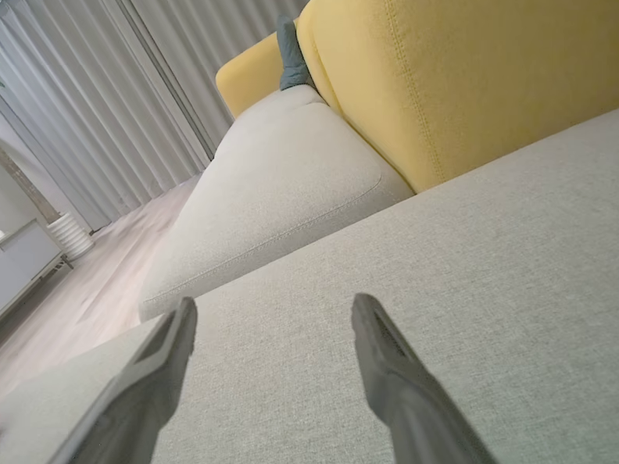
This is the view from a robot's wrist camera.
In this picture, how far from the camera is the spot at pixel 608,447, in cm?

16.8 cm or so.

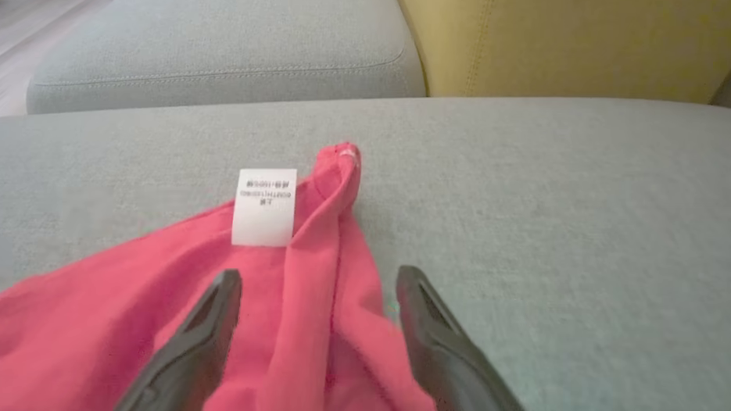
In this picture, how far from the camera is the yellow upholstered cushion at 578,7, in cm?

40.6 cm or so.

